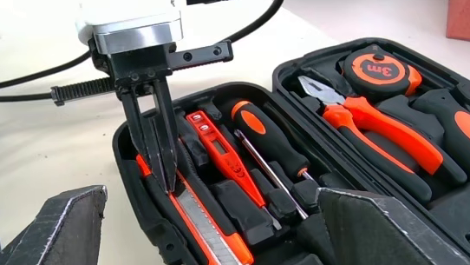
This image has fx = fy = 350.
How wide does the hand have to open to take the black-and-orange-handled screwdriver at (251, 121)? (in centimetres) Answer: approximately 2.4 centimetres
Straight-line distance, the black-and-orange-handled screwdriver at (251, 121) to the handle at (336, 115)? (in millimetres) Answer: approximately 66 millimetres
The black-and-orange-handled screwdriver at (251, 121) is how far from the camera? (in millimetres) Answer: approximately 277 millimetres
